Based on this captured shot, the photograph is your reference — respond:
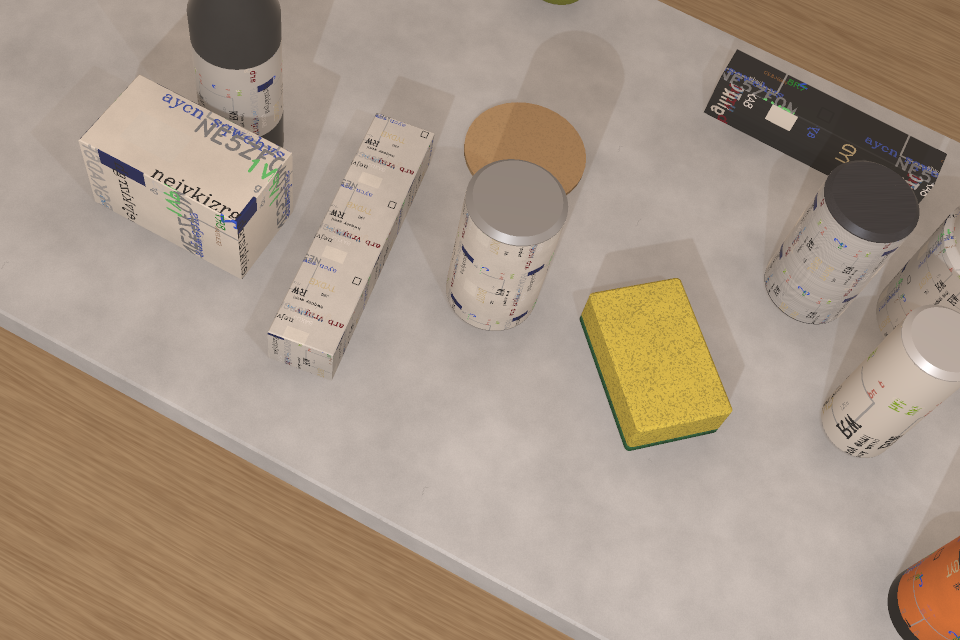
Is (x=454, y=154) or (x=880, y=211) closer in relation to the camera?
(x=880, y=211)

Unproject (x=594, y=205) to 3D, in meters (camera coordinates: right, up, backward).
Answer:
(0.088, 0.088, -0.880)

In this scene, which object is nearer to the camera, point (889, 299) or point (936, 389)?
point (936, 389)

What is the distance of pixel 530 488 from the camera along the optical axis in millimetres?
763

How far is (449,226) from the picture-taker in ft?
2.799

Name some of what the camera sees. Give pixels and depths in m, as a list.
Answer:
- coaster (526, 141): 0.896 m

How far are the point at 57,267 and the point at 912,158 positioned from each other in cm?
63.9

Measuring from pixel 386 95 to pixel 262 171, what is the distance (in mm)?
174

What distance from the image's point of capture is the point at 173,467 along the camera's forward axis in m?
1.576

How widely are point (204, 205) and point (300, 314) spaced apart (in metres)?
0.094

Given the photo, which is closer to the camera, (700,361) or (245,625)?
(700,361)

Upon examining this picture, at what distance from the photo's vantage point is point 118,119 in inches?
30.31

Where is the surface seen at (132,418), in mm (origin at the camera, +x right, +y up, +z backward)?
(-485, -137, -1601)

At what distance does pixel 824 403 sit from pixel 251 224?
42.0cm

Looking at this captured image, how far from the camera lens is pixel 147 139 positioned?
765 mm

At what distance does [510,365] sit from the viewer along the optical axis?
805 mm

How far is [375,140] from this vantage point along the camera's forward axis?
833 mm

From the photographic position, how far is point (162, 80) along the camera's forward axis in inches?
34.69
